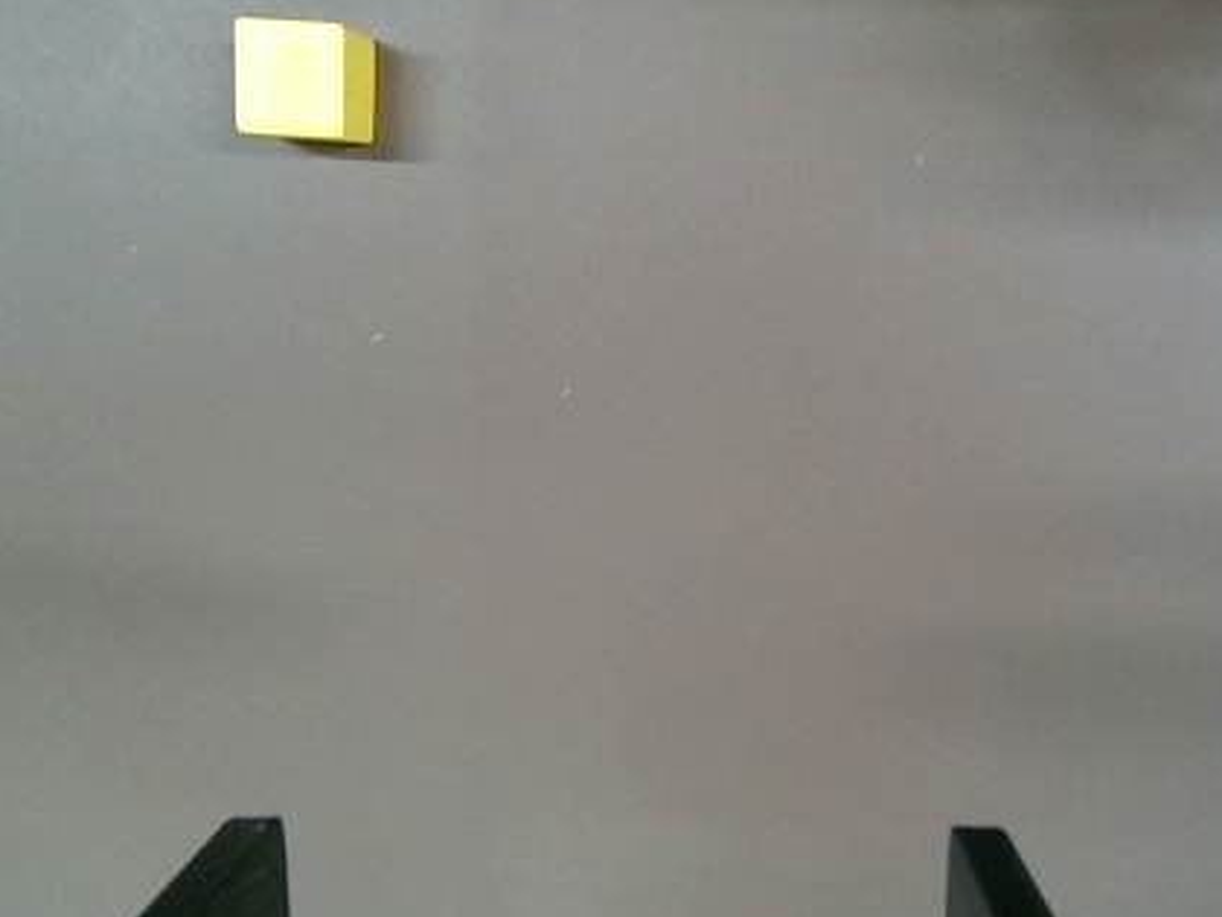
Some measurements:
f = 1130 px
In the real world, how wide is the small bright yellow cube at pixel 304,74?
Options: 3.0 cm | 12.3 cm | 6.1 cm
6.1 cm
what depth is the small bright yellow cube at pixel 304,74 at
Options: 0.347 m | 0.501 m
0.501 m
